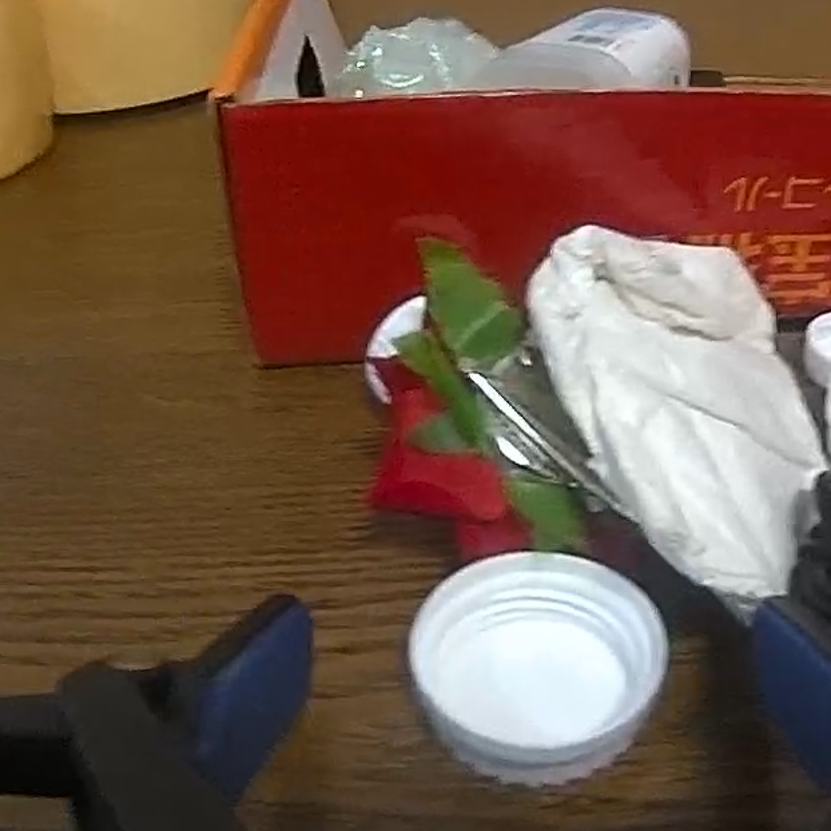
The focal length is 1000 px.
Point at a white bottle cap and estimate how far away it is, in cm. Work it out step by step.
Location: (536, 686)
Endpoints: (406, 669), (668, 669)
Size in pixels = 668 - 406 = 262 px
Physical size ≈ 4.2 cm
Distance from the camera = focal length × physical size / size in pixels = 1000 × 4.2 / 262 = 16.0 cm
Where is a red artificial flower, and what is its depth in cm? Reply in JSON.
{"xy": [470, 436], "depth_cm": 17.6}
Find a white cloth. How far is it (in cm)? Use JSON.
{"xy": [672, 412], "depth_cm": 17.1}
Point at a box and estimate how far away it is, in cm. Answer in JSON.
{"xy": [541, 171], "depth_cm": 22.6}
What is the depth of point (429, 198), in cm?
22.7
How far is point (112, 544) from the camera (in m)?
0.20
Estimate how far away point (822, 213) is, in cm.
24.3
